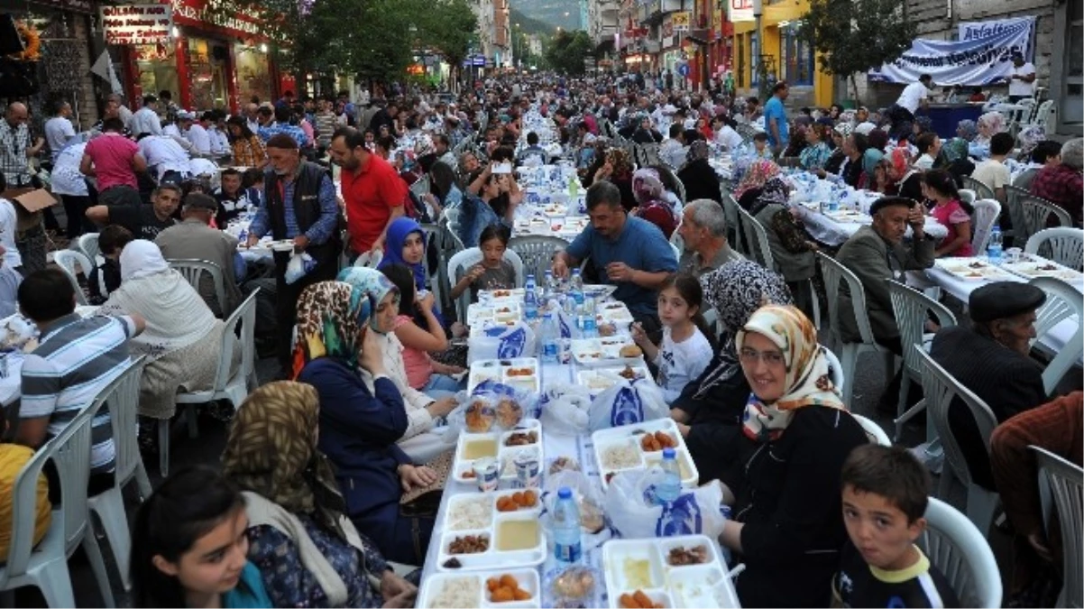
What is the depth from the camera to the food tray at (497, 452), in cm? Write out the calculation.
Opposite edges: (451, 472), (544, 453)
Real size parallel to the image plane ≈ 38.1 cm
Size in pixels = √((544 - 451)² + (472 - 453)²) = 95 px
Focal length ≈ 850 px
Depth = focal length × real size / size in pixels = 850 × 38.1 / 95 = 340.9 cm
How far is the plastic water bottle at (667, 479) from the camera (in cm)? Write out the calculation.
Opposite edges: (674, 448), (664, 503)
Real size parallel to the image plane ≈ 18.5 cm
Size in pixels = √((674 - 664)² + (503 - 448)²) = 56 px
Depth = focal length × real size / size in pixels = 850 × 18.5 / 56 = 280.8 cm
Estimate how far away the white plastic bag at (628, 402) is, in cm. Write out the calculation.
Opposite edges: (587, 412), (663, 397)
Real size parallel to the image plane ≈ 33.0 cm
Size in pixels = √((663 - 587)² + (412 - 397)²) = 77 px
Depth = focal length × real size / size in pixels = 850 × 33.0 / 77 = 364.3 cm
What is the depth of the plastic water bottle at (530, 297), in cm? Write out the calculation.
Opposite edges: (531, 274), (531, 320)
Real size parallel to the image plane ≈ 30.2 cm
Size in pixels = 320 - 274 = 46 px
Depth = focal length × real size / size in pixels = 850 × 30.2 / 46 = 558.0 cm
